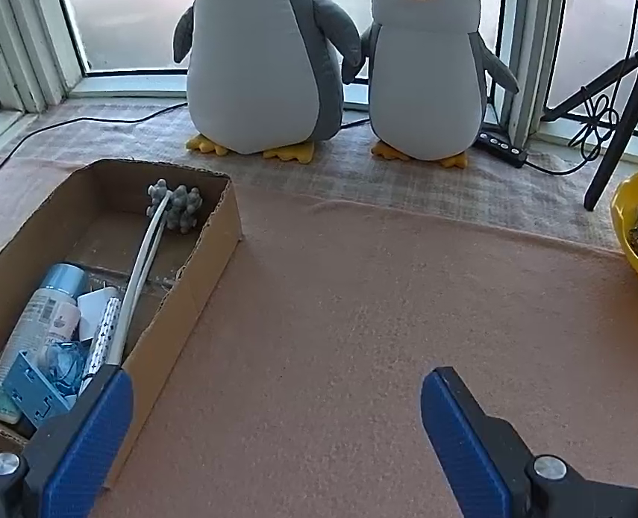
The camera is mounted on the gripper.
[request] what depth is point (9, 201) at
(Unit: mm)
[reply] 476mm
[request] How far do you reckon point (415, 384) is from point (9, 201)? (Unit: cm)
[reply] 51cm
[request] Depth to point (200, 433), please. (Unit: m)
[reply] 0.29m
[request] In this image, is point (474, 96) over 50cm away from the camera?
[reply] no
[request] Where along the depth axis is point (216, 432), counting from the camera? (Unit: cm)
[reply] 29cm
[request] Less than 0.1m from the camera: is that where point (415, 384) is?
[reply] no
